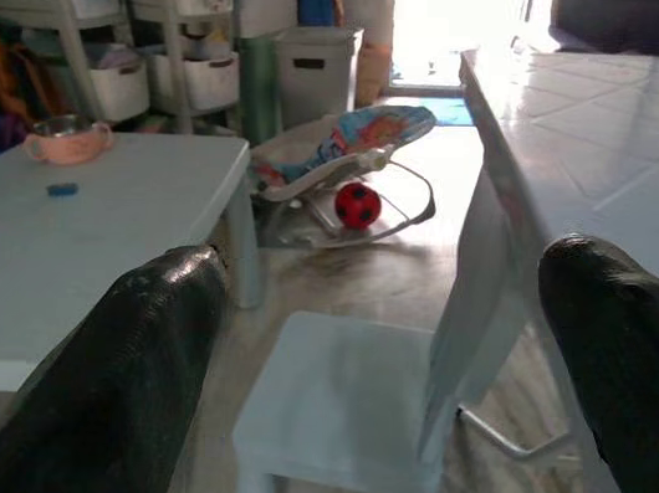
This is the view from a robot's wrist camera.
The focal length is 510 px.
Query: Estimate the distance between the camera and the point at <126, 147>. In millimeters, please.
Result: around 1118 mm
Query: How far is the point at <400, 338> beyond the point at <164, 434> as seen from the camera (millimeters)?
Result: around 783 mm
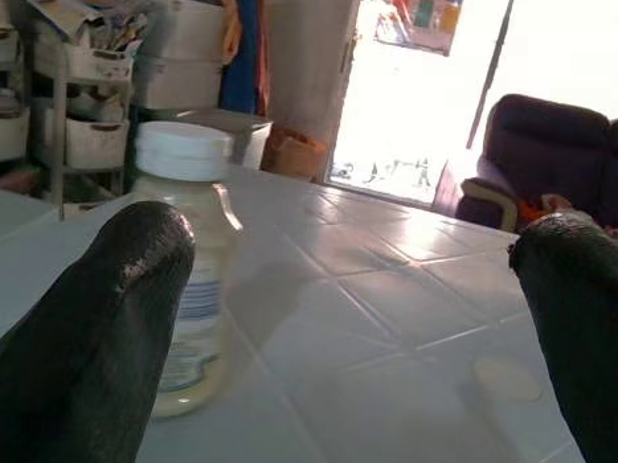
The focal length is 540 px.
Query: Estimate the distance between the camera and the point at <175, 143>. In millimeters, please.
Result: around 222 mm
